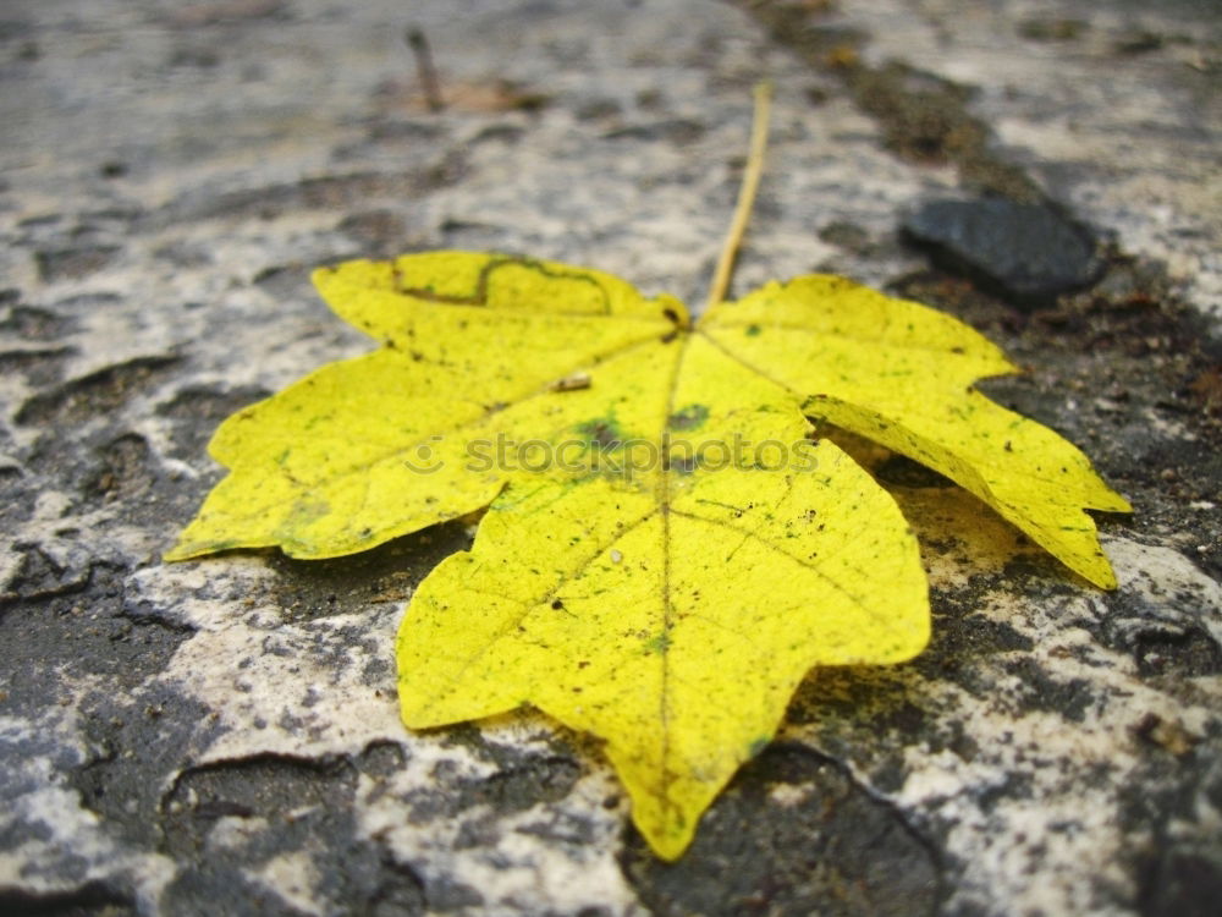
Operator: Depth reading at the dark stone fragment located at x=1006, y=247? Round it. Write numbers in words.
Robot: six inches
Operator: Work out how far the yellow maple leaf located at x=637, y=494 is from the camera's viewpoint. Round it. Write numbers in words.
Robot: four inches
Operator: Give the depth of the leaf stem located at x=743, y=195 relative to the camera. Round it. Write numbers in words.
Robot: six inches
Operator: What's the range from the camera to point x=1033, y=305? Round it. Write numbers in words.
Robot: five inches
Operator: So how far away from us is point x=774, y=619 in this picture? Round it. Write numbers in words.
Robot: four inches
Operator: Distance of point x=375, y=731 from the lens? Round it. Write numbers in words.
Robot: four inches
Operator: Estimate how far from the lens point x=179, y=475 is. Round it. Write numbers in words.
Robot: five inches
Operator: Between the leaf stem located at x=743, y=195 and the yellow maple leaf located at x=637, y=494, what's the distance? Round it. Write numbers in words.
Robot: two inches
